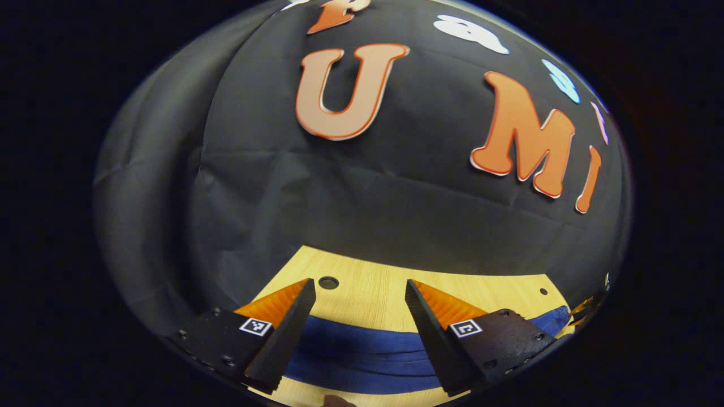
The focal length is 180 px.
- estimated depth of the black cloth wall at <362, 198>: 0.48 m
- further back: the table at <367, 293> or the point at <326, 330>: the table at <367, 293>
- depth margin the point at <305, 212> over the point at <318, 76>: 0.21 m
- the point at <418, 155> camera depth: 0.38 m
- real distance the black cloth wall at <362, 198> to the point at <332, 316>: 0.36 m
